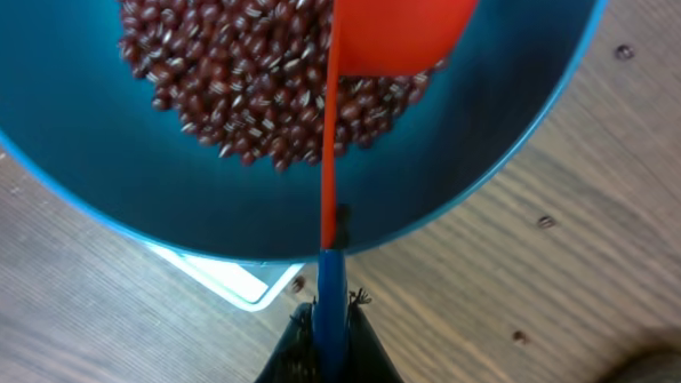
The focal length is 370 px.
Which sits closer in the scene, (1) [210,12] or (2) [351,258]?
(1) [210,12]

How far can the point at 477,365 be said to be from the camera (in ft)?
0.758

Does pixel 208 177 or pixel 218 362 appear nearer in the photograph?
pixel 208 177

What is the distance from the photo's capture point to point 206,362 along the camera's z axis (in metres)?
0.237

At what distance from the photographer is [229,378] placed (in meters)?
0.239

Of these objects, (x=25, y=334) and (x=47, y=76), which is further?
(x=25, y=334)

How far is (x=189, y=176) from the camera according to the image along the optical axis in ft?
0.418

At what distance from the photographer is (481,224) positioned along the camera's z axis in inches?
8.16

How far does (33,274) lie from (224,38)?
20.2 centimetres

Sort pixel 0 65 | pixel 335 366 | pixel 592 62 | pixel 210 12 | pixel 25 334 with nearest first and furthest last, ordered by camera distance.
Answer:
pixel 335 366 → pixel 0 65 → pixel 210 12 → pixel 592 62 → pixel 25 334

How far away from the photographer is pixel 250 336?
23.0 cm

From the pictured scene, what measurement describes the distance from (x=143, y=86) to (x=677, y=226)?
27.5 centimetres

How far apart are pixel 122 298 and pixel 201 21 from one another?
179mm

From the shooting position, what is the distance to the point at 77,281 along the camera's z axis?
0.224 metres

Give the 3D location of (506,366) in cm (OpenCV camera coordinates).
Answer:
(10.4, 10.9, 23.1)

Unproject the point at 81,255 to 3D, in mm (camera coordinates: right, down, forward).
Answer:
(-155, 38, 220)

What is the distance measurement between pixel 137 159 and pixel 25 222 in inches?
6.03

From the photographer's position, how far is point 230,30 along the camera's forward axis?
132 mm

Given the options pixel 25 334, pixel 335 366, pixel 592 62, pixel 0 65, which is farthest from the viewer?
pixel 25 334

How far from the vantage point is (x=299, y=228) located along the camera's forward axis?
0.370 feet

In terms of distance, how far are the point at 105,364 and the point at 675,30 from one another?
37.4cm

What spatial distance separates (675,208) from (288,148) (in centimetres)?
21.3

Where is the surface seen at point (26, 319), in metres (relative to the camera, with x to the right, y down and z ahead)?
(-0.198, 0.081, 0.232)
